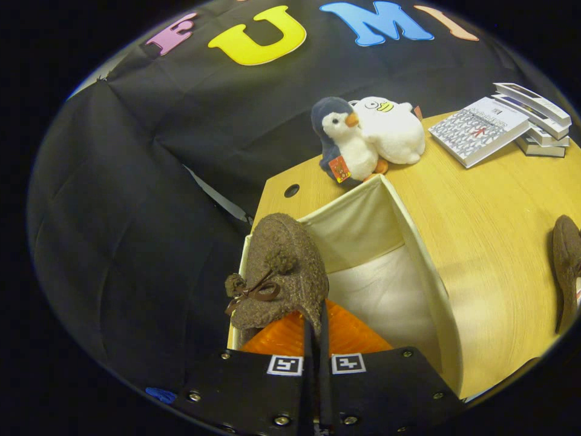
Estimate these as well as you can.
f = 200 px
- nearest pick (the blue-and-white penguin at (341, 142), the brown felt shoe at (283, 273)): brown felt shoe
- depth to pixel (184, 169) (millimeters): 779
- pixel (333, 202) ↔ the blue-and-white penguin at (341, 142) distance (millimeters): 223
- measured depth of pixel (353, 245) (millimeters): 256
